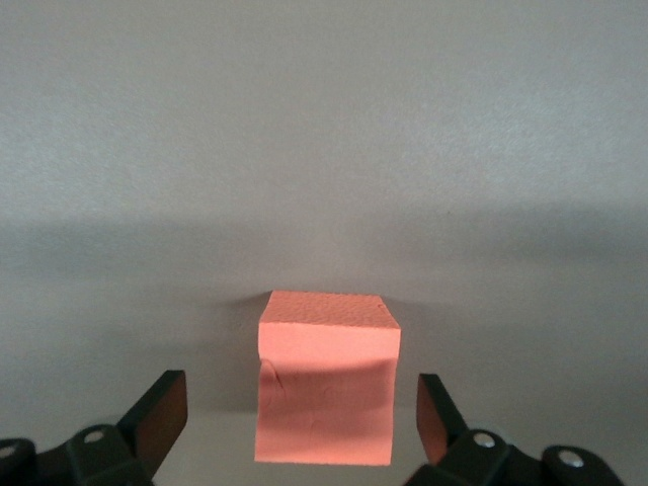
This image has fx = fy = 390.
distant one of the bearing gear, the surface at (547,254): Can't see any bearing gear
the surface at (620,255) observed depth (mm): 214
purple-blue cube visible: No
